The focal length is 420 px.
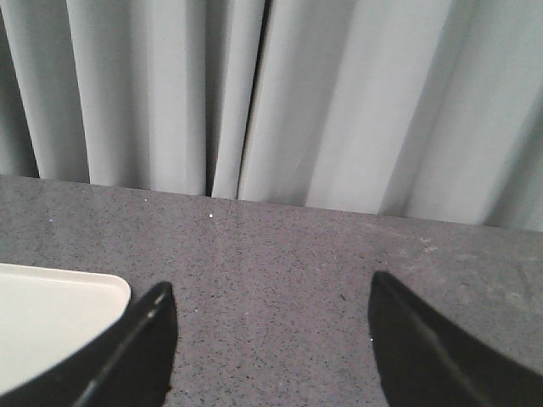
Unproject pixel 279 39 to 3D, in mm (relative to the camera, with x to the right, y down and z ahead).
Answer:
(14, -201, 546)

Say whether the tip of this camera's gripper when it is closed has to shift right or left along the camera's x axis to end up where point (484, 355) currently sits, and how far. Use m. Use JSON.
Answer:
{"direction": "right", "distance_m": 0.034}

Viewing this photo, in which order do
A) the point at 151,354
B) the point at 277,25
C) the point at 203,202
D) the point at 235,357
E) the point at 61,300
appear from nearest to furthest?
the point at 151,354 → the point at 235,357 → the point at 61,300 → the point at 277,25 → the point at 203,202

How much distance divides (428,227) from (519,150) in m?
0.173

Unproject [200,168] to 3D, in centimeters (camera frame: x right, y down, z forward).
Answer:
(-10.8, -4.0, 66.2)

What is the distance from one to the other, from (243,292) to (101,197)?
28.8cm

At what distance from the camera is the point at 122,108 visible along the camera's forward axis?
63.3 centimetres

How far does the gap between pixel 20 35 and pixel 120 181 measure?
0.247 metres

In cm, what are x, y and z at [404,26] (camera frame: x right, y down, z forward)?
(17.5, -21.6, 54.4)

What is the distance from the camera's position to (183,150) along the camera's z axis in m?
0.636

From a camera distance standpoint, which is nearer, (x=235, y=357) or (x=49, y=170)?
(x=235, y=357)

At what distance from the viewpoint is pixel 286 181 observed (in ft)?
2.274

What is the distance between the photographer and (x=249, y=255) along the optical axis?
0.576 meters

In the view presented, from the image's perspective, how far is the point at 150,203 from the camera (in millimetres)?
651

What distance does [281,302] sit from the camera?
512 millimetres

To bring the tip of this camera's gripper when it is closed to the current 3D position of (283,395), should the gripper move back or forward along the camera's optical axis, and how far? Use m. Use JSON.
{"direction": "forward", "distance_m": 0.297}

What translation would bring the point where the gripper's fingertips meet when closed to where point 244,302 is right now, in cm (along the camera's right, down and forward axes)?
(-3.2, 10.0, 39.0)

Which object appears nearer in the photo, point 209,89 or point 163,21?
point 163,21

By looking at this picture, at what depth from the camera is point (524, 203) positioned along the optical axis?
0.694 meters

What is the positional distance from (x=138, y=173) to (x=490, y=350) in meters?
0.686

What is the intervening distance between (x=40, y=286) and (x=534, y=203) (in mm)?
730

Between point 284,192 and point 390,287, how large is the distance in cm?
60.6

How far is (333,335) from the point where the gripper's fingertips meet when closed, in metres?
0.392

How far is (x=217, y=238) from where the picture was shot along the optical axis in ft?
1.962

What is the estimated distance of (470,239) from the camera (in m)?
0.658

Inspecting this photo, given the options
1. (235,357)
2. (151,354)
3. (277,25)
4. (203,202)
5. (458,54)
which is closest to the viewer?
(151,354)

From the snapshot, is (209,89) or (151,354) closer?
(151,354)
